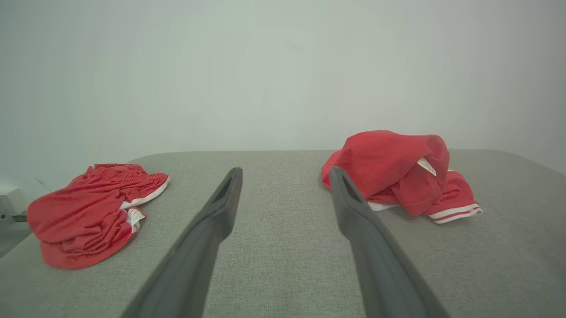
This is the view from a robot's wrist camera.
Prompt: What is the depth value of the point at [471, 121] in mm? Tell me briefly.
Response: Around 720mm.

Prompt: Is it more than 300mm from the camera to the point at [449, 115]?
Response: yep

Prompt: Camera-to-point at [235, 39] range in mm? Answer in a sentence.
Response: It's roughly 583mm from the lens.

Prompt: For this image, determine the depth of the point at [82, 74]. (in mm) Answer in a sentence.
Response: The depth is 585mm.

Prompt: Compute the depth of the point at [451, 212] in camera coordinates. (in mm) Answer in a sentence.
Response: I'd say 287mm.

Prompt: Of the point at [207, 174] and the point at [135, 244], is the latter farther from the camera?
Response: nope

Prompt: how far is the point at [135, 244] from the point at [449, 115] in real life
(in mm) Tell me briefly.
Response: Best guess: 900mm.

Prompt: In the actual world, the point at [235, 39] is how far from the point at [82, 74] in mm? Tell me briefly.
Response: Roughly 447mm.

